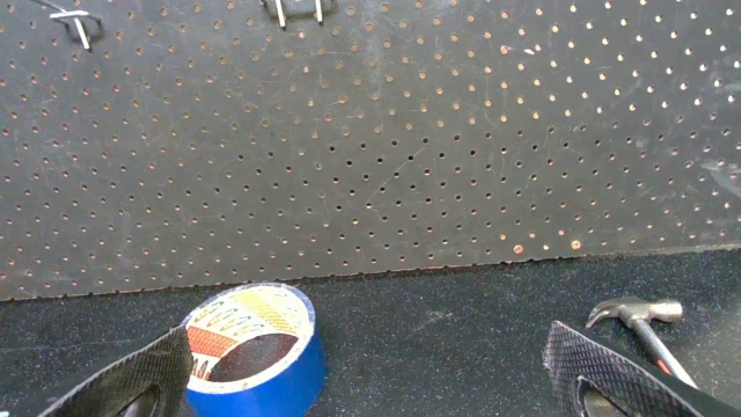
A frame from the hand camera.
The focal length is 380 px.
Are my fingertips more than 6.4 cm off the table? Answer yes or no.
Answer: yes
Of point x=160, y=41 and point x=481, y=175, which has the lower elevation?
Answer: point x=481, y=175
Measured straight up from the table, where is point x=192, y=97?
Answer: 16.6 cm
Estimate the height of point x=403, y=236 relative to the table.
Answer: 3.7 cm
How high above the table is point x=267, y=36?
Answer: 20.4 cm
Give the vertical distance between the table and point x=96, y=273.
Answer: 2.1 cm
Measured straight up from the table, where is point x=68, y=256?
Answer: 4.0 cm
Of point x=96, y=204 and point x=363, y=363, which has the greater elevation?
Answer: point x=96, y=204
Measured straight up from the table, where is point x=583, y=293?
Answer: 0.0 cm
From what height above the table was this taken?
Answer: 23.0 cm
